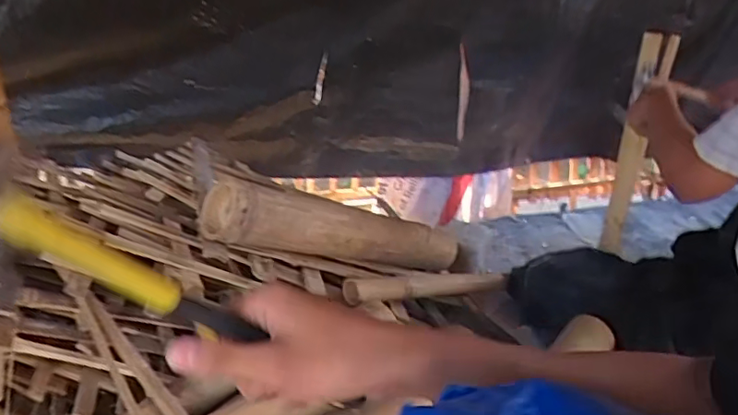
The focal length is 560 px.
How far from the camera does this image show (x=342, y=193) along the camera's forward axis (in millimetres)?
2140

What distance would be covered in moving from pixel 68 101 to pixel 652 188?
211.1 centimetres

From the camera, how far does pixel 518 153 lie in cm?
214.6

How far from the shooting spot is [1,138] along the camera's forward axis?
1.09m

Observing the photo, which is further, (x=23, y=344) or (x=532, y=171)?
(x=532, y=171)

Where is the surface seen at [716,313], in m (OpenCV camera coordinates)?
(0.490, 0.149, 0.791)

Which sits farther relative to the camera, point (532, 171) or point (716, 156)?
point (532, 171)

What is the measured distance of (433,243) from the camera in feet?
3.46

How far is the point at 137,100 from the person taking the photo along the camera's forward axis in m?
1.80

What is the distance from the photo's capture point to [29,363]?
25.70 inches

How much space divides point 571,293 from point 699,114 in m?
0.48

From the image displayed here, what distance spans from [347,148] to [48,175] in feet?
3.63

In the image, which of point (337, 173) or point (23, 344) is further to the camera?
point (337, 173)

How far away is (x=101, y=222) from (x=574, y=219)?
3.821 ft

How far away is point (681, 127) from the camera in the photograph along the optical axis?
34.95 inches

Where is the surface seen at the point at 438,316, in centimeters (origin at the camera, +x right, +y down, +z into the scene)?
(12.8, 20.0, 102.8)

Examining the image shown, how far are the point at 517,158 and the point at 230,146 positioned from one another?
1.07 metres

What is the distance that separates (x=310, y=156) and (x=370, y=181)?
0.787ft

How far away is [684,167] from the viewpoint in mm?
832

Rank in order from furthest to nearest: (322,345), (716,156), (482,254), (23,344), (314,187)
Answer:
(314,187)
(482,254)
(716,156)
(23,344)
(322,345)

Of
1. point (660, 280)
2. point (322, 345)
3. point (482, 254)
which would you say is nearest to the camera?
point (322, 345)

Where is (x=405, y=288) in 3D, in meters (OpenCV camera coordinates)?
(0.059, 0.131, 0.912)

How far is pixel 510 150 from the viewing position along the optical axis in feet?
6.99
